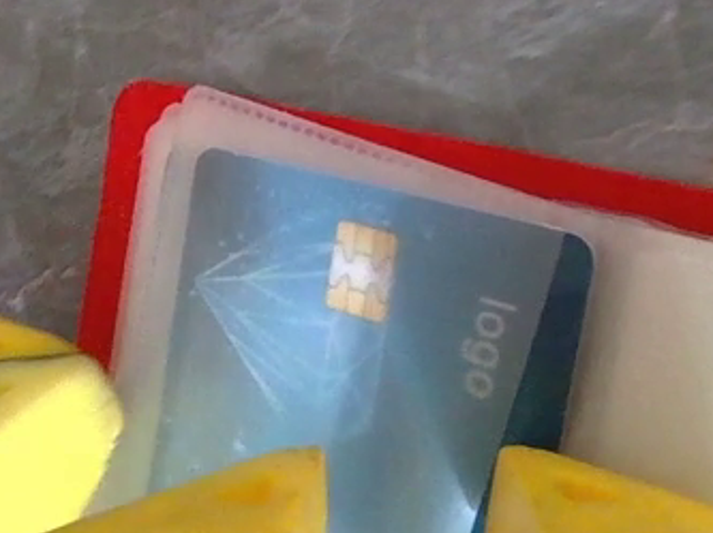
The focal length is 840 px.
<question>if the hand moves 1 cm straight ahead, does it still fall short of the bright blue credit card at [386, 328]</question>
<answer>Yes.</answer>
